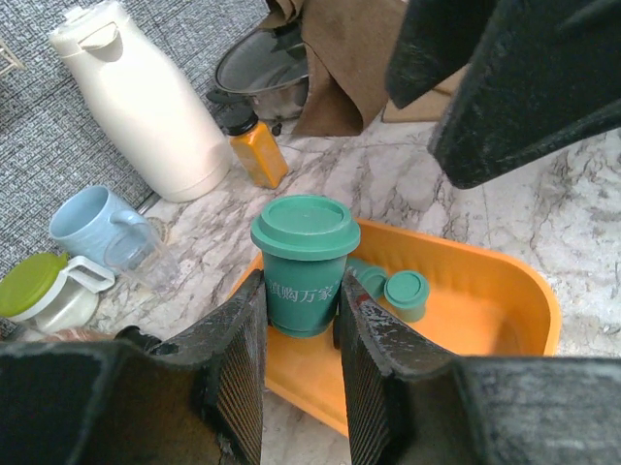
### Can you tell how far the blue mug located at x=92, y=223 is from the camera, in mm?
Roughly 448 mm from the viewpoint.

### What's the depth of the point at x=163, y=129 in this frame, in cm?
The camera is 48.5 cm from the point at x=163, y=129.

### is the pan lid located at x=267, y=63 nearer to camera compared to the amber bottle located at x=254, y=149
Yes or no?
No.

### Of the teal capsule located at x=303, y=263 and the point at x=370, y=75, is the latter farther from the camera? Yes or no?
Yes.

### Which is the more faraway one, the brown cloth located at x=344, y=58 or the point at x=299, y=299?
The brown cloth located at x=344, y=58 lies farther out.

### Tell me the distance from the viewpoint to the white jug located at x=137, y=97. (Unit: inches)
I'd estimate 17.8 in.

